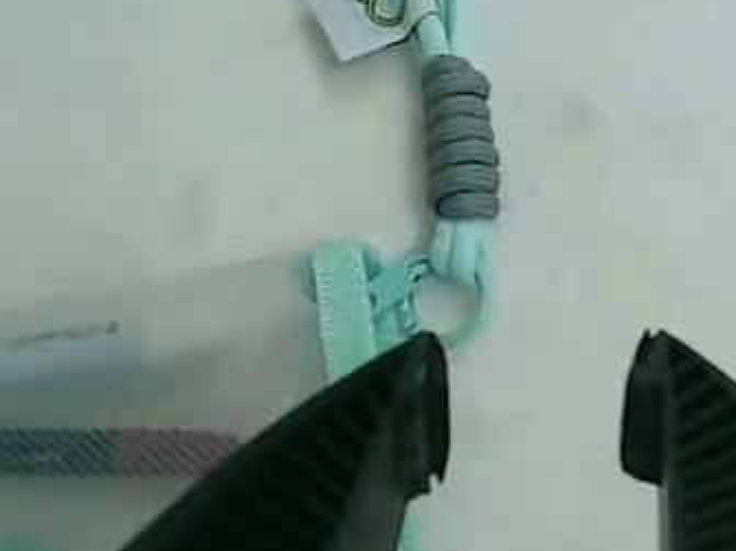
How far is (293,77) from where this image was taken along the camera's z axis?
248 mm

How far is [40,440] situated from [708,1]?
18.4 cm

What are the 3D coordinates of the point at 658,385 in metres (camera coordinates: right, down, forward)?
(0.036, 0.014, 0.120)

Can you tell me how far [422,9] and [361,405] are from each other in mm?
142

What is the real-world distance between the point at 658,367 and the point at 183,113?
0.16 m

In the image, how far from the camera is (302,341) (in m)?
0.22

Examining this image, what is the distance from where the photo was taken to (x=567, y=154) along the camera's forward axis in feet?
0.73

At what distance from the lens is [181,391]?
0.756ft

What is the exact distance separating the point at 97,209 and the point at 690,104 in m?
0.14

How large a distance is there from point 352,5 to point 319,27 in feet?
0.03

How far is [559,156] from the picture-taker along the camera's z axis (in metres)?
0.22

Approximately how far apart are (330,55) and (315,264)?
5.6 cm

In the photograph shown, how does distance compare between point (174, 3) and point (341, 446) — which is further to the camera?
point (174, 3)

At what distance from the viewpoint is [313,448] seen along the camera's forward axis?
0.12m

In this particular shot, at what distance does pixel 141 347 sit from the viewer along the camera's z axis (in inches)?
9.21

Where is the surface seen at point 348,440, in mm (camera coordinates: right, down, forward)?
(-2, 19, 119)

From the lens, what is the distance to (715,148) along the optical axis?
213 mm

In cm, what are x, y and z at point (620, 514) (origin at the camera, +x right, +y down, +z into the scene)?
(5.2, 4.9, 20.3)

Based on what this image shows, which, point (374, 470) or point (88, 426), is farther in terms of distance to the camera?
point (88, 426)

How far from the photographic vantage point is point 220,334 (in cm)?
22.9

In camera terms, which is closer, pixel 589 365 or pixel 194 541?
pixel 194 541
